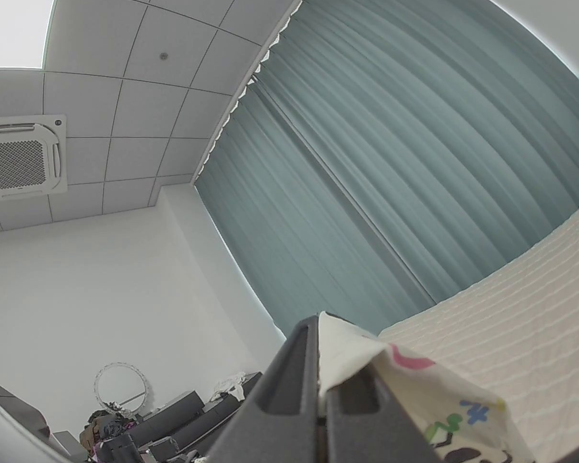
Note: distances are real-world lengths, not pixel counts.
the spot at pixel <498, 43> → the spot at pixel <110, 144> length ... 316 cm
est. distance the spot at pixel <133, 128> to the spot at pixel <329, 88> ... 181 cm
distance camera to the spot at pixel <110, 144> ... 196 cm
